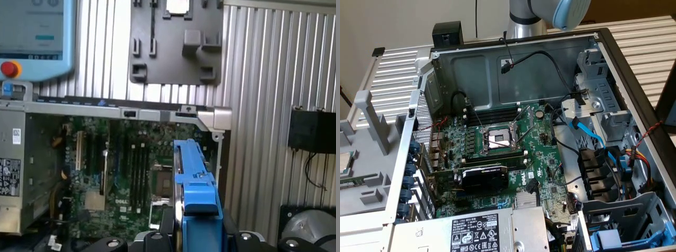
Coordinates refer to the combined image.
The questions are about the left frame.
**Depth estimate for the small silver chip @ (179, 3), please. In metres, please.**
0.544 m

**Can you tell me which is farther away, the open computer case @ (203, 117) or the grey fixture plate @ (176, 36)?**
The grey fixture plate

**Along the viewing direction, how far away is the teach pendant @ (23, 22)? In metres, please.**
0.542 m

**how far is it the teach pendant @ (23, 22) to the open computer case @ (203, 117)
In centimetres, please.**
44.0 cm

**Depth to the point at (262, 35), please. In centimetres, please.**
56.7 cm

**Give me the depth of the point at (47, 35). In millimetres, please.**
541 mm

